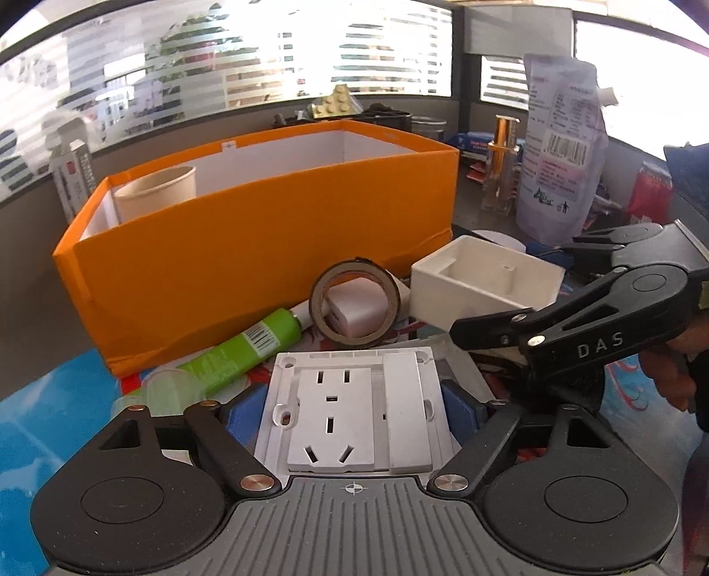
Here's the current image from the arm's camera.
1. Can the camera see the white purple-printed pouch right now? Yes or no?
yes
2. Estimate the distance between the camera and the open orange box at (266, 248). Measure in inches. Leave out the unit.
7.4
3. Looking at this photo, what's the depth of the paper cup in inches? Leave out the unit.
8.2
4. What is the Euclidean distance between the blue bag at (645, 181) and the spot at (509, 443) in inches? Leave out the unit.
not in this picture
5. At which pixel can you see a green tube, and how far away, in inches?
(243, 350), 7.4 inches
